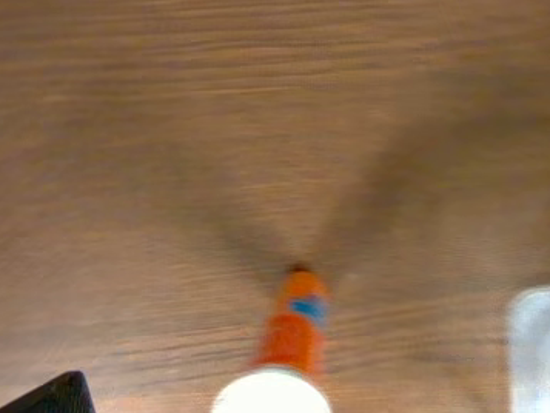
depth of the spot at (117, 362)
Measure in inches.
That's 12.6 in.

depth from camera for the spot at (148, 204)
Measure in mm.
306 mm, roughly.

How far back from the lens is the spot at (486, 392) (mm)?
It's roughly 288 mm from the lens.

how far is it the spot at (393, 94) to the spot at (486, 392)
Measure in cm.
Just about 18.7 cm.

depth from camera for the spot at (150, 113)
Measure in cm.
The depth is 29.9 cm.

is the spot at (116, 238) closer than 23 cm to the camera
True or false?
false

